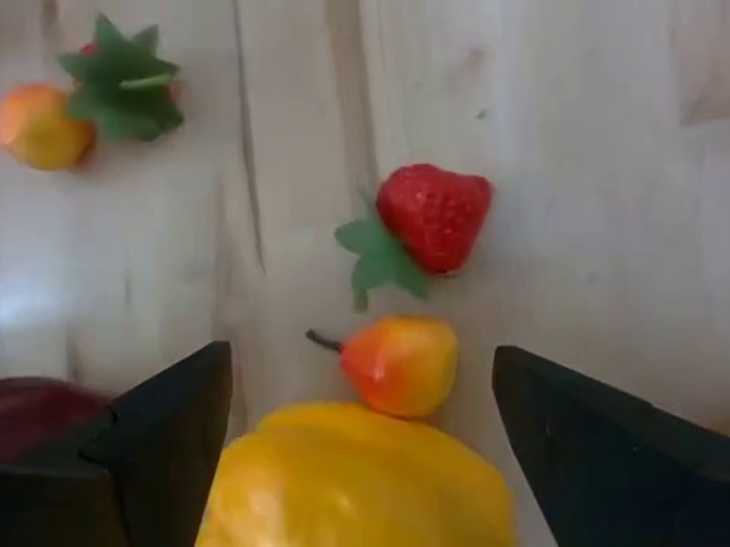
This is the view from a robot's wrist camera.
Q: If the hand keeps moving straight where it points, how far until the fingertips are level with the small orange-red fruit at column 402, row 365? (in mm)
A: About 18 millimetres
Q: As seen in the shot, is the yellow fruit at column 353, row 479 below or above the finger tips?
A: Below
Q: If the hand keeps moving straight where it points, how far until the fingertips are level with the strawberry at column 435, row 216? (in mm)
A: About 32 millimetres
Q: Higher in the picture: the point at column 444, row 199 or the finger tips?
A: The point at column 444, row 199
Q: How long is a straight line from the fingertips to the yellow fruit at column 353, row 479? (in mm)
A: About 24 millimetres
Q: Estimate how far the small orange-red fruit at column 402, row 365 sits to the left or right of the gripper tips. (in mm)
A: 12 millimetres right
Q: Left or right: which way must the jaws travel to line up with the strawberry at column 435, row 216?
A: Right
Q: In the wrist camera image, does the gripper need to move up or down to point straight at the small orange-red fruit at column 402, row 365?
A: Down
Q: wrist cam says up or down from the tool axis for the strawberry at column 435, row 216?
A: Up
